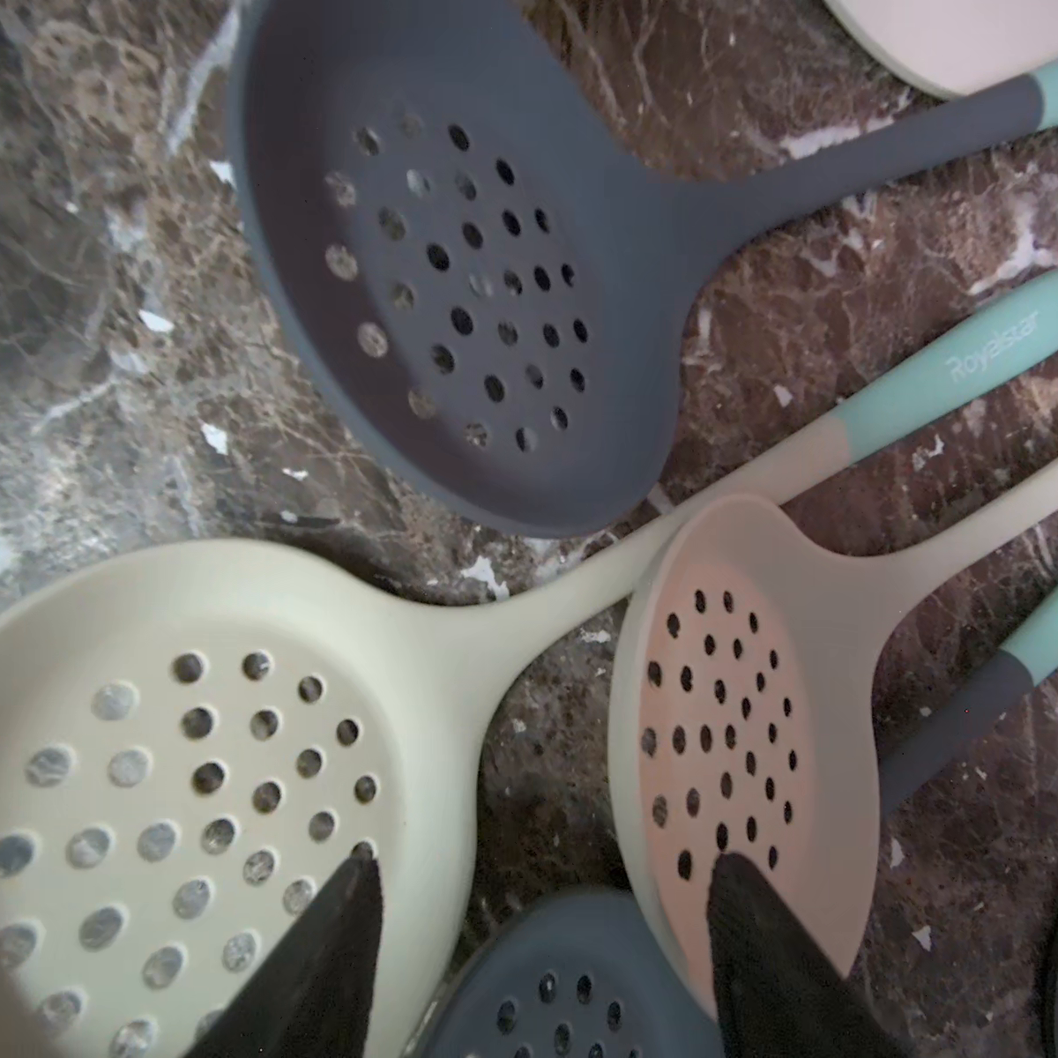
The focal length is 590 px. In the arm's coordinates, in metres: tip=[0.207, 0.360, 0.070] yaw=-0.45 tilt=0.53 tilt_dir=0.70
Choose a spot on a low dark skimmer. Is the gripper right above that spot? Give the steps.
Low dark skimmer: pixel (553, 999)
Spot straight below the gripper: (491, 763)
Gap right in the image ≈ 0.014 m
Gap up in the image ≈ -0.049 m
Image right, in the arm's axes = (cos(yaw), sin(yaw)) = (cos(-0.45), sin(-0.45)) = (0.900, -0.435)
Image up, in the arm's axes = (-sin(yaw), cos(yaw)) = (0.435, 0.900)
Move = gap right × image right + gap up × image up = 0.014 × (0.900, -0.435) + (-0.049) × (0.435, 0.900) = (-0.009, -0.050) m
New position = tip + move = (0.207, 0.360) + (-0.009, -0.050) = (0.198, 0.310) m
Length of the move = √((-0.009)² + (-0.050)²) = 0.051 m
Lined up (within 0.02 m)? 0.051 ≥ 0.02, so no
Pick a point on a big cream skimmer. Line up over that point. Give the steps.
Big cream skimmer: pixel (140, 778)
Spot straight below the gripper: (491, 763)
Gap right in the image ≈ -0.069 m
Gap up in the image ≈ 0.010 m, after correcting for the viewing angle (in raw pixels, the point is below the landing spot)
Image right, in the arm's axes = (cos(yaw), sin(yaw)) = (cos(-0.45), sin(-0.45)) = (0.900, -0.435)
Image up, in the arm's axes = (-sin(yaw), cos(yaw)) = (0.435, 0.900)
Move = gap right × image right + gap up × image up = -0.069 × (0.900, -0.435) + 0.010 × (0.435, 0.900) = (-0.058, 0.039) m
New position = tip + move = (0.207, 0.360) + (-0.058, 0.039) = (0.149, 0.399) m
Length of the move = √((-0.058)² + 0.039²) = 0.070 m
Lined up before moving (within 0.02 m)? 0.070 ≥ 0.02, so no
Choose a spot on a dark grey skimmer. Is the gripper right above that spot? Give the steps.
Dark grey skimmer: pixel (462, 274)
Spot straight below the gripper: (491, 763)
Gap right in the image ≈ -0.012 m
Gap up in the image ≈ 0.102 m
Image right, in the arm's axes = (cos(yaw), sin(yaw)) = (cos(-0.45), sin(-0.45)) = (0.900, -0.435)
Image up, in the arm's axes = (-sin(yaw), cos(yaw)) = (0.435, 0.900)
Move = gap right × image right + gap up × image up = -0.012 × (0.900, -0.435) + 0.102 × (0.435, 0.900) = (0.034, 0.097) m
New position = tip + move = (0.207, 0.360) + (0.034, 0.097) = (0.241, 0.457) m
Length of the move = √(0.034² + 0.097²) = 0.103 m
Lined up (within 0.02 m)? 0.103 ≥ 0.02, so no
